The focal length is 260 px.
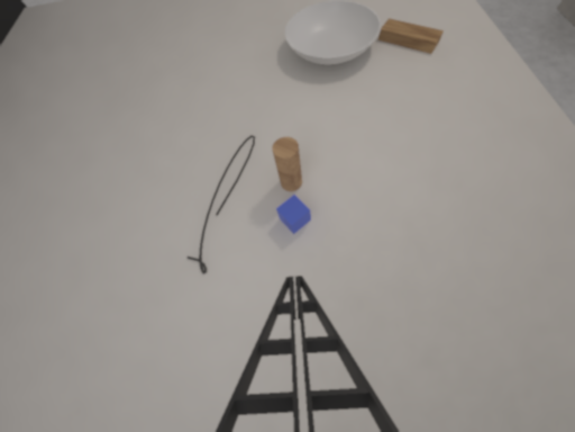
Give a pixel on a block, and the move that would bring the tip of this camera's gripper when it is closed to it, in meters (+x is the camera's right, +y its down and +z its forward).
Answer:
(293, 214), offset (0.004, -0.040, 0.189)

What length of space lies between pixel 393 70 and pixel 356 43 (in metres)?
0.10

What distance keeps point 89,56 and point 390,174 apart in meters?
0.74

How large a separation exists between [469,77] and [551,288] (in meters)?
0.36

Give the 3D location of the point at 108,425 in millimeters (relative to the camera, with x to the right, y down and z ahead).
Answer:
(-202, 236, 290)

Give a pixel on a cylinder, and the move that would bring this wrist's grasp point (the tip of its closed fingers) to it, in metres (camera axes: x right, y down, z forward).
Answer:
(288,163), offset (-0.003, -0.105, 0.178)

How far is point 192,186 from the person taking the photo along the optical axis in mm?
419

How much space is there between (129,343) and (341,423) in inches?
10.57

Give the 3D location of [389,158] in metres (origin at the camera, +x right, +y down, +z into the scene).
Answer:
(0.158, -0.090, 0.400)

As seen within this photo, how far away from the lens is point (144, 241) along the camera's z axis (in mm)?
386

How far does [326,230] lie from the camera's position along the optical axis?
0.36 meters

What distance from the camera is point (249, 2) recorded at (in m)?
0.64

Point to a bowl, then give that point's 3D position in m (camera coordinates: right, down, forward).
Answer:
(332,32), at (0.096, -0.389, 0.544)

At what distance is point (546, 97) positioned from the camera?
0.42m

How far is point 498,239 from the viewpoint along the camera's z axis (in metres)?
0.33

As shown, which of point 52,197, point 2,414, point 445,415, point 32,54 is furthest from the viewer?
point 32,54

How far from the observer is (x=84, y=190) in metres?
0.44

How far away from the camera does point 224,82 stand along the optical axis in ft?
1.71

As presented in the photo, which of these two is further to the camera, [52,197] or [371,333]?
[52,197]

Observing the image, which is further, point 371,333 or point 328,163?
point 328,163
